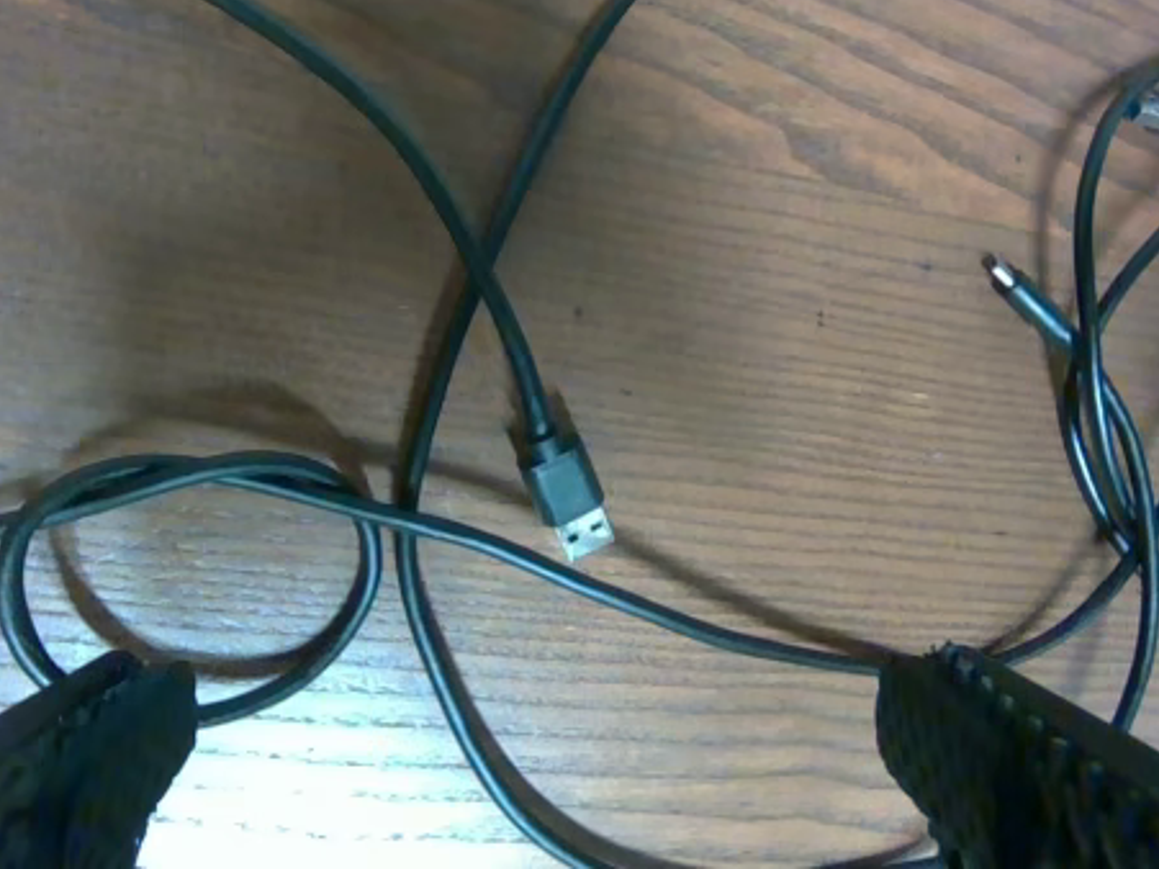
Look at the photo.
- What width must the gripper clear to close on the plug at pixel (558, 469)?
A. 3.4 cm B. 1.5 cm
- B
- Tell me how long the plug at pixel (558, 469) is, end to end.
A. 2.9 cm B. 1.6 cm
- A
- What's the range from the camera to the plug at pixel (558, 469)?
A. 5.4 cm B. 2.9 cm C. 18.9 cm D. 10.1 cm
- C
